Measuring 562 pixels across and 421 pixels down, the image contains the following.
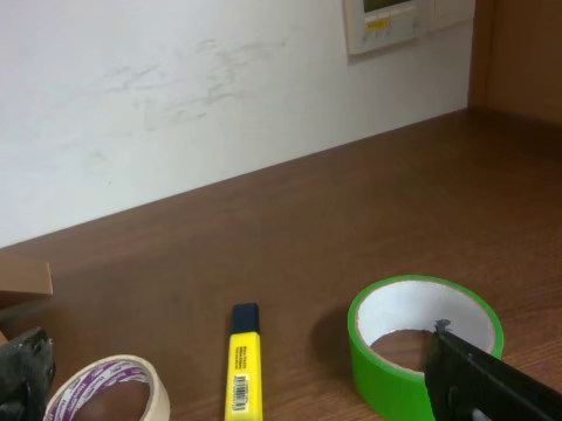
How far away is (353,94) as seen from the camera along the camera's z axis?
64.1cm

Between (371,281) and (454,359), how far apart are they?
0.281 m

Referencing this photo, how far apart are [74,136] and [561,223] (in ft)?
1.974

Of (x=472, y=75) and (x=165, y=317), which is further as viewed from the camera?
(x=472, y=75)

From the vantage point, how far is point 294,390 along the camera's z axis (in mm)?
276

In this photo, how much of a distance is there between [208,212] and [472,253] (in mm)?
329

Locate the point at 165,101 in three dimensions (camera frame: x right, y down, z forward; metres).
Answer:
(-0.173, -0.164, 0.552)

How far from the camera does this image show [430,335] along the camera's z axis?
0.301m

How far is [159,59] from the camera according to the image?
524mm

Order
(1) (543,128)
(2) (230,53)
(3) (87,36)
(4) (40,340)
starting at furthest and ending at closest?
1. (1) (543,128)
2. (2) (230,53)
3. (3) (87,36)
4. (4) (40,340)

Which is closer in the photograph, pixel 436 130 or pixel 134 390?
pixel 134 390

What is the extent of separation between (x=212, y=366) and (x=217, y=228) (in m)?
0.219

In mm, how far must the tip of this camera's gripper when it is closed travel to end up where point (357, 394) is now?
205

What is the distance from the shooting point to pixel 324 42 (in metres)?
0.589

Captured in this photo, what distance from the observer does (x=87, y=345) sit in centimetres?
34.7

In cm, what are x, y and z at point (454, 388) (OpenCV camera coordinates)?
(3.8, 3.9, 8.7)

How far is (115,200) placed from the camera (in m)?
0.592

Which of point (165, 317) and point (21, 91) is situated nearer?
point (165, 317)

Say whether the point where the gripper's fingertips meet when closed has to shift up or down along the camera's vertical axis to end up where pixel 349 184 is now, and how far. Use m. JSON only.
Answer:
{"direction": "up", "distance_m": 0.071}

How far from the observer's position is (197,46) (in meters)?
0.533

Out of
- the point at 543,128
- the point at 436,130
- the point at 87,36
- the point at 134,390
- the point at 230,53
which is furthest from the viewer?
the point at 436,130

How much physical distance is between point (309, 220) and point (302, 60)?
0.886 feet

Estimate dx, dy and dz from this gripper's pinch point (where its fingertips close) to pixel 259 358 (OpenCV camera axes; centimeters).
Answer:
(-0.6, 7.8, 19.5)

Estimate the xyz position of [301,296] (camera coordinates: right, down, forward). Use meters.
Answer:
(0.018, 0.080, 0.359)

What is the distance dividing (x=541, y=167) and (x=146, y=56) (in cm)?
52.8

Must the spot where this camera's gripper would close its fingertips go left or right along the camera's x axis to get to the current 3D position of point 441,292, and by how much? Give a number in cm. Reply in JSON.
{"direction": "right", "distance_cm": 12.1}

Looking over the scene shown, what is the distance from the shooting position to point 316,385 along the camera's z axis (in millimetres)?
277
